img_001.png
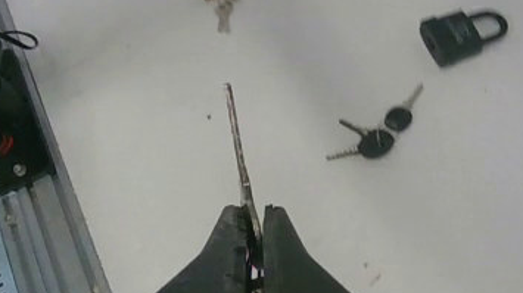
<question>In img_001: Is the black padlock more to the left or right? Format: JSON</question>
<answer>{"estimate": "right"}</answer>
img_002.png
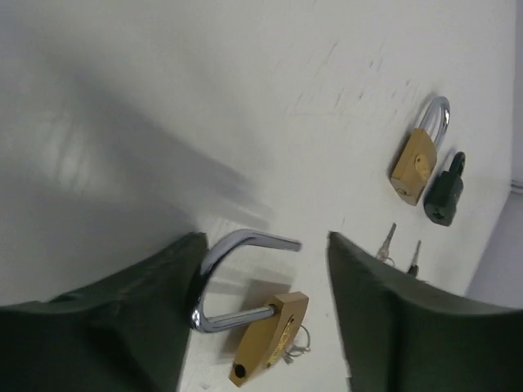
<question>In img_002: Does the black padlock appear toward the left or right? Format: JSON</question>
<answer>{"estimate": "right"}</answer>
